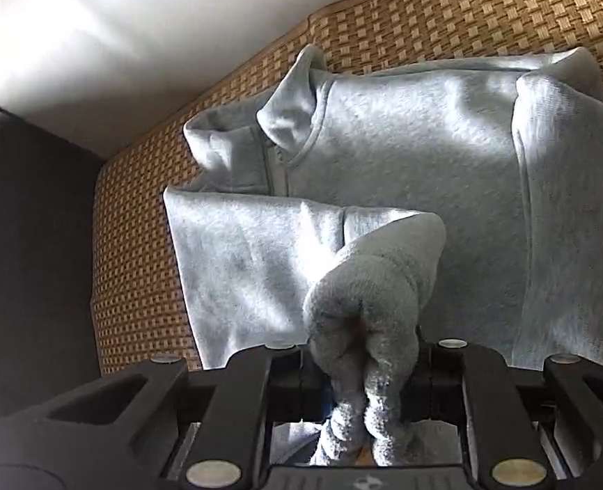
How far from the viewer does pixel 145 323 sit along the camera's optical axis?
2.220 ft

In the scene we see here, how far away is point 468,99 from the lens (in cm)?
34.5

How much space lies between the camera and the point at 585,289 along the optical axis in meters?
0.251

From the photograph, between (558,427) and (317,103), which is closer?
(558,427)

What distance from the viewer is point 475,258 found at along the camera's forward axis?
34.0 centimetres

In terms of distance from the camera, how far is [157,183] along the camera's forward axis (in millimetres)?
662

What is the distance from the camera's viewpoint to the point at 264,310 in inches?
17.05

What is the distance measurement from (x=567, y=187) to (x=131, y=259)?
1.971ft

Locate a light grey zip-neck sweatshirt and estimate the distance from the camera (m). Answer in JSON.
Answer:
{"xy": [424, 143], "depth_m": 0.372}

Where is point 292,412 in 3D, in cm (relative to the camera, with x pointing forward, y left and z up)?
(9.7, 0.2, -3.2)

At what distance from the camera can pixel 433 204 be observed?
1.200 feet

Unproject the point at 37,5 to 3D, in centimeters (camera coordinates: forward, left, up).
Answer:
(46.5, 29.5, 25.1)

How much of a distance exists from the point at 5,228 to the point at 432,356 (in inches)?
32.26

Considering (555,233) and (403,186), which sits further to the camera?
(403,186)

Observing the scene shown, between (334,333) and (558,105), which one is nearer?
(334,333)

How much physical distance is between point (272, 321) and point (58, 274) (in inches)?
20.41

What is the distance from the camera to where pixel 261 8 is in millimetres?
486

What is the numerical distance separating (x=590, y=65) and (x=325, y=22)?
0.884ft
